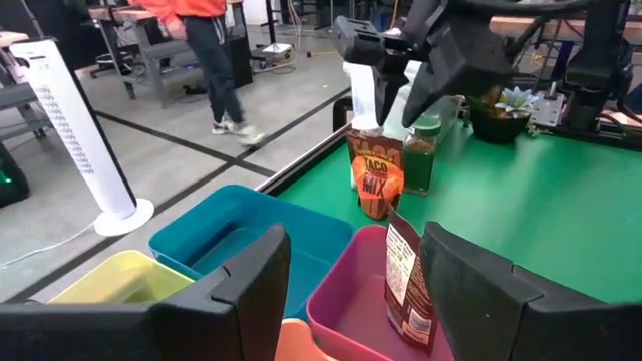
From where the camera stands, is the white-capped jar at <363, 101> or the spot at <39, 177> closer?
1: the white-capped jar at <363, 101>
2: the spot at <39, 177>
1
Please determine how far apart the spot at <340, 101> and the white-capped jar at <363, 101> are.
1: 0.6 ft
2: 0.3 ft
1
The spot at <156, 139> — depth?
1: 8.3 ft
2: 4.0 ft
1
